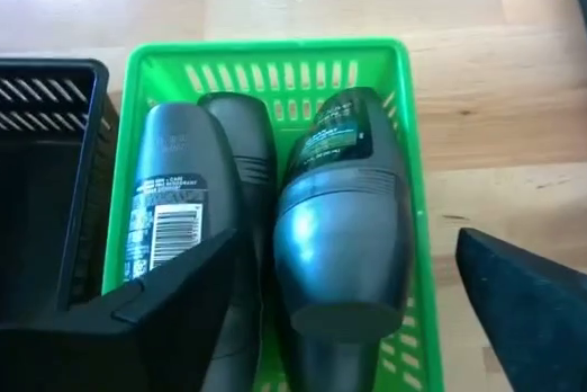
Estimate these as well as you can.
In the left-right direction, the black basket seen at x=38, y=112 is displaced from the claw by 15 centimetres left.
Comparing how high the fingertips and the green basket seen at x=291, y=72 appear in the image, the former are lower.
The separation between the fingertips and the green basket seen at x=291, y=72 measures 9 centimetres.
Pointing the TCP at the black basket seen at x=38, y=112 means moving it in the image up.
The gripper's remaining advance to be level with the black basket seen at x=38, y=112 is 8 centimetres.
